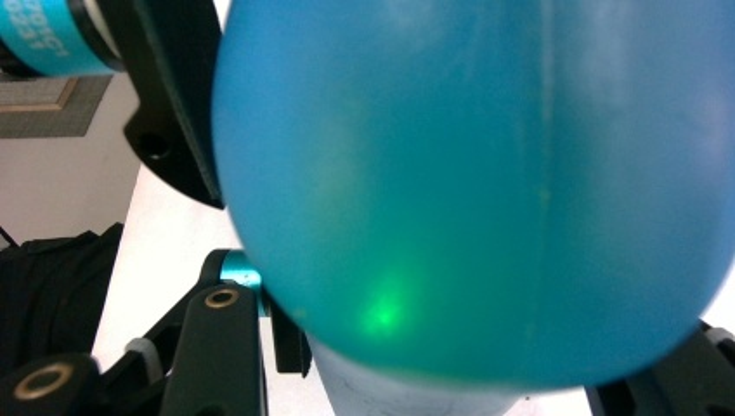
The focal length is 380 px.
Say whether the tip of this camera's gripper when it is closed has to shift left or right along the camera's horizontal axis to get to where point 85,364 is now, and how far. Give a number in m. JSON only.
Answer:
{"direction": "left", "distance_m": 0.043}

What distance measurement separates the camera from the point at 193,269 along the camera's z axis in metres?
0.246

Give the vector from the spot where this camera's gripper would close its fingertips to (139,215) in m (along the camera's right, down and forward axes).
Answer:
(-0.172, -0.001, 0.157)

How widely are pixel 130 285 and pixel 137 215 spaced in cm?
5.4

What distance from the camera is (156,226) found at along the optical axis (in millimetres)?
264

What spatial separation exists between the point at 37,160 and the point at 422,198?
5.221ft

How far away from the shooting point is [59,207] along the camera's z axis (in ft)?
3.629

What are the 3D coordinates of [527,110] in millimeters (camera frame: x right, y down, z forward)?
(18, -11, 43)

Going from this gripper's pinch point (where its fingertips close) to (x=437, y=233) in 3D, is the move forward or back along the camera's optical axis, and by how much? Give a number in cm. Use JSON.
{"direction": "back", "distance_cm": 6.6}

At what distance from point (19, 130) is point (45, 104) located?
128mm

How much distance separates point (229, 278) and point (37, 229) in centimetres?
134.7

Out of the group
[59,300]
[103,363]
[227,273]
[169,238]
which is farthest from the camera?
[59,300]

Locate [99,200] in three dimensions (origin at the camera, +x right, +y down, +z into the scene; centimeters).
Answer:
(-79.6, -2.2, 111.4)

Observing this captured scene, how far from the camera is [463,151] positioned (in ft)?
0.145

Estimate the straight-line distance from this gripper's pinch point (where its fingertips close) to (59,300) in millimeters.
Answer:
394

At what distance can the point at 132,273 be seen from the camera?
246 millimetres

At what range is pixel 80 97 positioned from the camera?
4.485 feet

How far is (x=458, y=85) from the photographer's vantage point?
4.3cm

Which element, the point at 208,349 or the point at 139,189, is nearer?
the point at 208,349

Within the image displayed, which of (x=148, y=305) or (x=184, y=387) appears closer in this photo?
(x=184, y=387)

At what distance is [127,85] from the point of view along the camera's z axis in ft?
4.625

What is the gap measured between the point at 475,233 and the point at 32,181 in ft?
5.054

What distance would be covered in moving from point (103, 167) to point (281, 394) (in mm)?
1278

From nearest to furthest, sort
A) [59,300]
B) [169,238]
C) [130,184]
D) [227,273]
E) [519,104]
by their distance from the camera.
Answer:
[519,104] → [227,273] → [169,238] → [59,300] → [130,184]

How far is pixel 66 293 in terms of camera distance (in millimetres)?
359

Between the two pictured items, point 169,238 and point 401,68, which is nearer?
point 401,68

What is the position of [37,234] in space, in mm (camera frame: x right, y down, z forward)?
(-931, 77, 1056)
